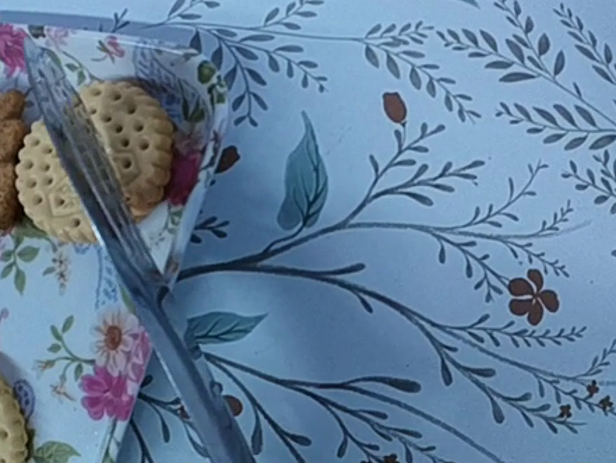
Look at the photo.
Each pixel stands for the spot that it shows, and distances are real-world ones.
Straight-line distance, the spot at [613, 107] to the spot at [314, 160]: 9.6 cm.
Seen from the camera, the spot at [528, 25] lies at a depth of 13.2 cm.
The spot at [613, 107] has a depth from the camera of 12.5 cm.
